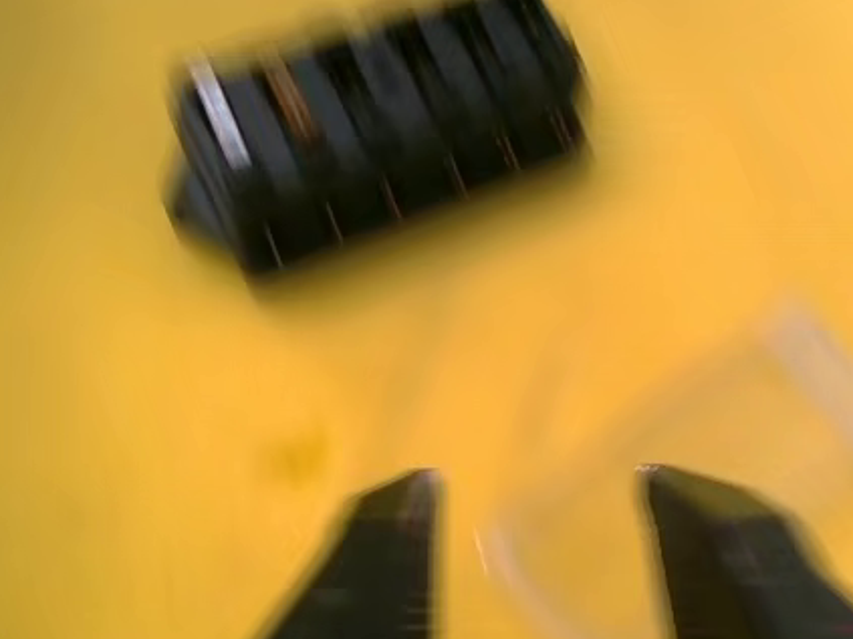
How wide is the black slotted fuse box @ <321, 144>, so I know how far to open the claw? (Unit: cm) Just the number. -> 4.3
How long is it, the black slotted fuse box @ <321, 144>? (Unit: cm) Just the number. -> 10.1
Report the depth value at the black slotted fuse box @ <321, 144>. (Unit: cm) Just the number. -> 17.5
